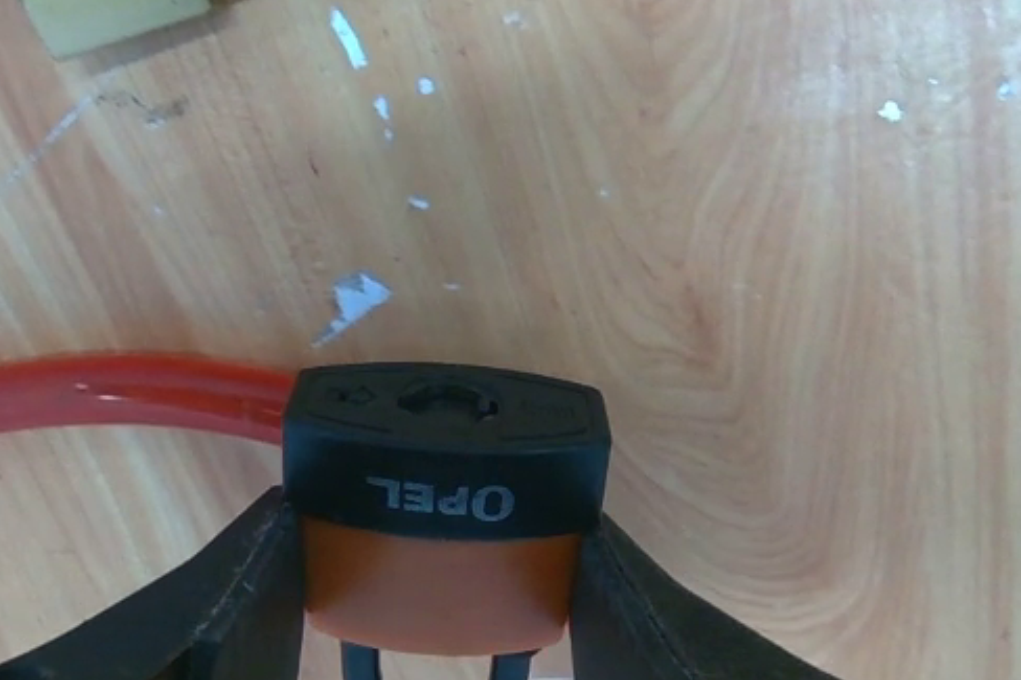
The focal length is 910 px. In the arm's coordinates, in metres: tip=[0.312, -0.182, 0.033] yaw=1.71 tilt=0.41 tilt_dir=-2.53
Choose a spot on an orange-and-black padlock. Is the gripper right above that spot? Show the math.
Orange-and-black padlock: pixel (446, 457)
Going straight down, the gripper lands at: (442, 517)
Gap right in the picture ≈ 0.003 m
Gap up in the picture ≈ 0.023 m
Picture right, in the arm's axes = (cos(yaw), sin(yaw)) = (cos(1.71), sin(1.71)) = (-0.139, 0.990)
Picture up, in the arm's axes = (-sin(yaw), cos(yaw)) = (-0.990, -0.139)
Move = gap right × picture right + gap up × picture up = 0.003 × (-0.139, 0.990) + 0.023 × (-0.990, -0.139) = (-0.023, 0.000) m
Target = tip + move = (0.312, -0.182) + (-0.023, 0.000) = (0.289, -0.182) m
Length of the move = √((-0.023)² + 0.000²) = 0.023 m
Lined up (within 0.02 m)? 0.023 ≥ 0.02, so no
